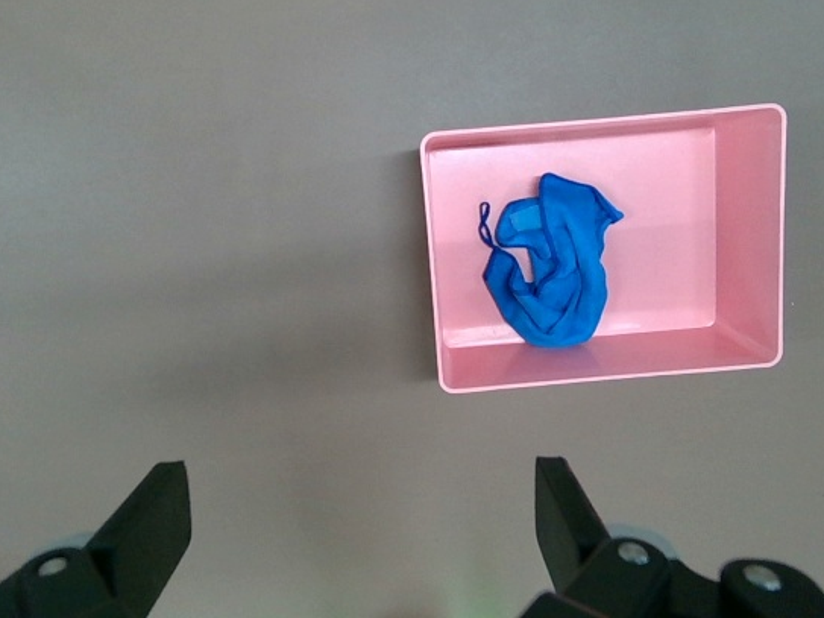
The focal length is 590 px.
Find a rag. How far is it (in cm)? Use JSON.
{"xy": [551, 263], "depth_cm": 60.6}
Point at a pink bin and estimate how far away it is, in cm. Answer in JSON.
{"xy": [748, 216], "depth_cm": 56.7}
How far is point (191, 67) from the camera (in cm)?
60.4
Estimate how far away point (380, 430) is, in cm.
66.7
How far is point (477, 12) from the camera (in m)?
0.590
